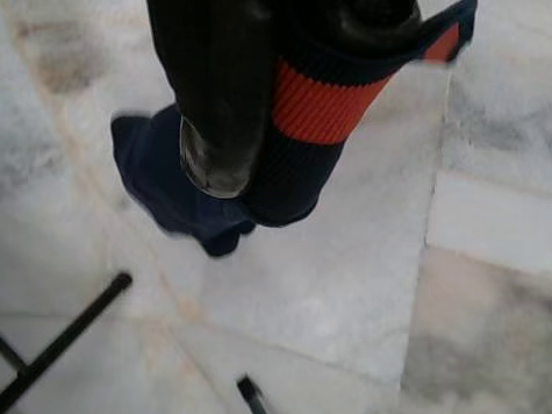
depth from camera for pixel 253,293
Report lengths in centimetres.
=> 66.8 centimetres
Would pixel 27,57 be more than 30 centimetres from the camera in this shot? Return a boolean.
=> True
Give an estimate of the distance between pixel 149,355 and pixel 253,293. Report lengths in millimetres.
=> 176 millimetres
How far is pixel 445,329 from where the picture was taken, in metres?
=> 0.711 metres
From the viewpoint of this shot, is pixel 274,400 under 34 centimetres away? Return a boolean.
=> False
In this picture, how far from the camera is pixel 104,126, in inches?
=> 24.2 inches
